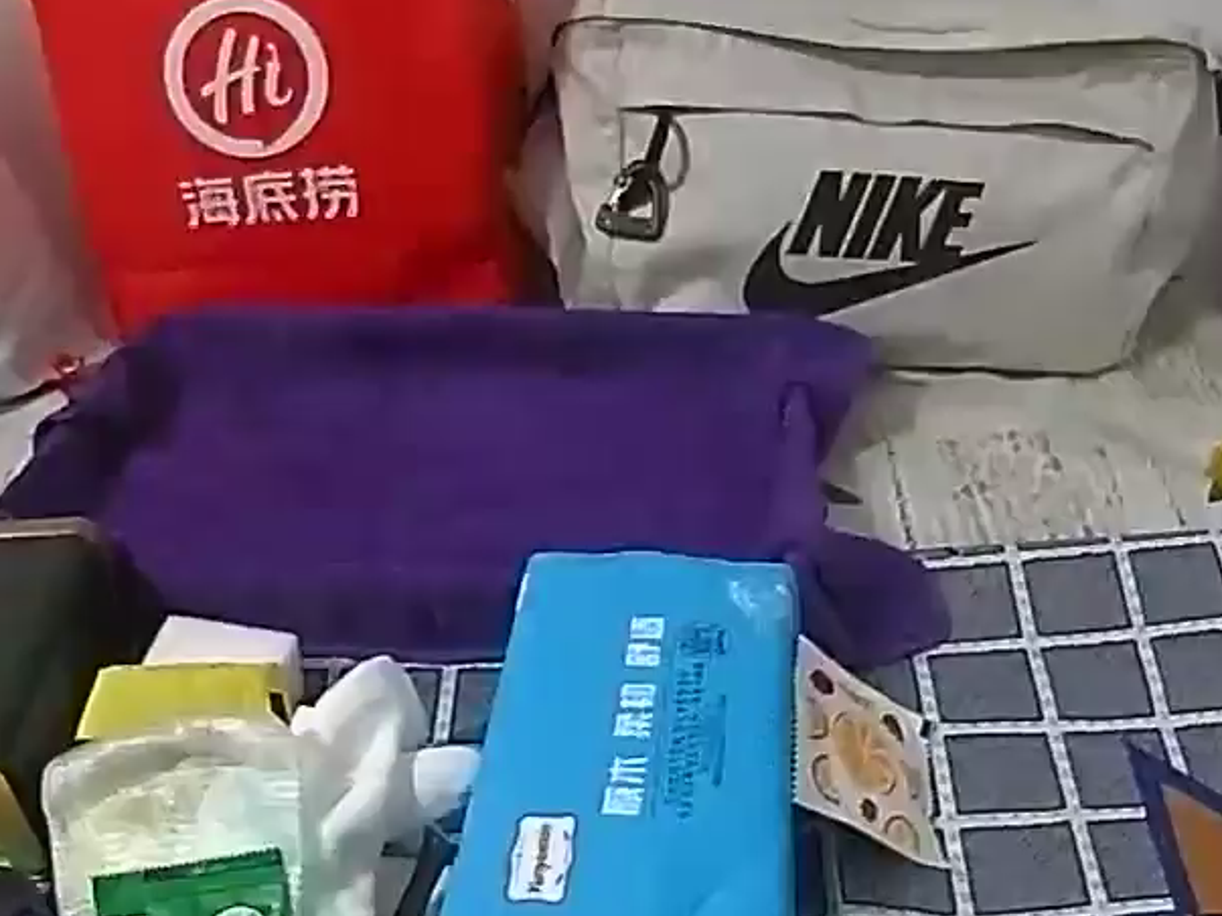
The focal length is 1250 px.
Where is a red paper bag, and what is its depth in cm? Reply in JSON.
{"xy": [280, 43], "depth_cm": 54.3}
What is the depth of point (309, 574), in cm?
44.1
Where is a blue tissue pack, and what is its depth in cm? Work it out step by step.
Position in the image: (619, 894)
Edges: (469, 804), (789, 810)
Apparent size = √((789 - 469)² + (810 - 804)²) = 320 px
Real size ≈ 8.4 cm
Distance from the camera = focal length · real size / apparent size = 1250 · 8.4 / 320 = 32.8 cm
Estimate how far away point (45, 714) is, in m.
0.374
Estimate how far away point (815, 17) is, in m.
0.562
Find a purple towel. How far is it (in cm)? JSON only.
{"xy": [349, 483], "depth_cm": 54.2}
